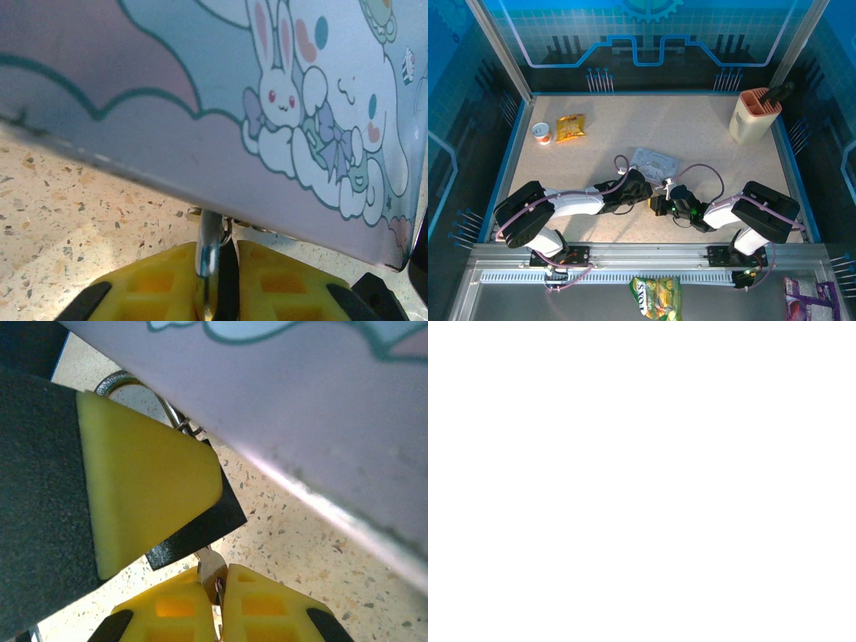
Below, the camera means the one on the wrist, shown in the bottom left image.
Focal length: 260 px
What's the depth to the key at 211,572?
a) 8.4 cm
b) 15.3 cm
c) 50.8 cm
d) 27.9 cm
a
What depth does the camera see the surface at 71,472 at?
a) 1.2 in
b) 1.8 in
b
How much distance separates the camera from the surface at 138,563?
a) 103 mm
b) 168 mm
b
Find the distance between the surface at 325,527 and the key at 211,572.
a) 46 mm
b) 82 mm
a
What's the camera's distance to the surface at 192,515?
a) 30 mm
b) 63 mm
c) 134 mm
b
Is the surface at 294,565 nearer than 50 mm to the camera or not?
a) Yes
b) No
b
